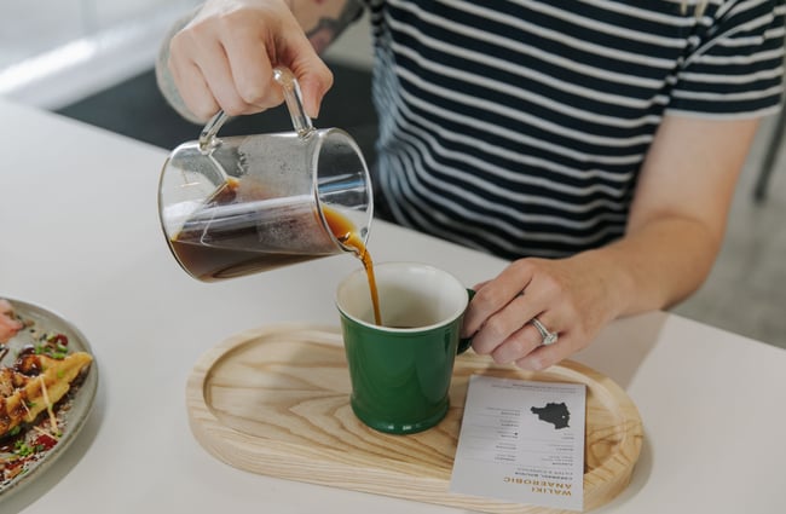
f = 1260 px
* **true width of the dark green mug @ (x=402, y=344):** 7.7 cm
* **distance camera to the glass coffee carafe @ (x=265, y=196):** 73.5 cm
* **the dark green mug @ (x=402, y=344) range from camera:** 75.9 cm
